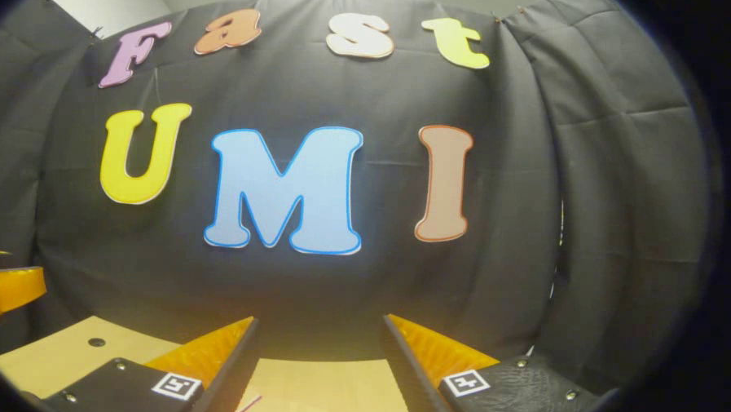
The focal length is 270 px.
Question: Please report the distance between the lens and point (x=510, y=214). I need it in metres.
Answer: 0.682 m

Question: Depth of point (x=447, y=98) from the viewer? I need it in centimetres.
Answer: 72.2 cm

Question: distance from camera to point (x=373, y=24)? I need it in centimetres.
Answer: 78.8 cm

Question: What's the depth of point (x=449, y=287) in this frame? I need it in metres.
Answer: 0.656 m

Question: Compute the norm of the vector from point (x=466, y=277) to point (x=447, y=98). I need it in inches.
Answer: 23.5 in

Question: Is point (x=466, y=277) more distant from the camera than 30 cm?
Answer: Yes

